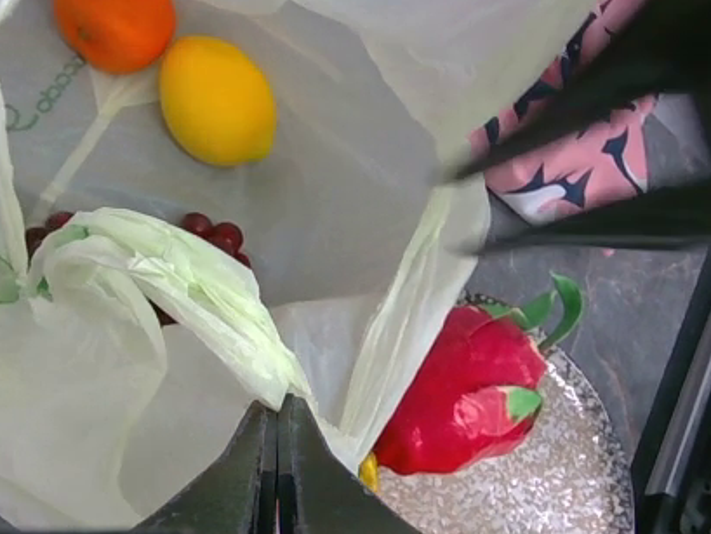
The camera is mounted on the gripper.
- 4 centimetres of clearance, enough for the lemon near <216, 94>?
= nope
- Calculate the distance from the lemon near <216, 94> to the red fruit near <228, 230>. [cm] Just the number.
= 8.5
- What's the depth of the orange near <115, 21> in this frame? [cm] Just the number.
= 39.7
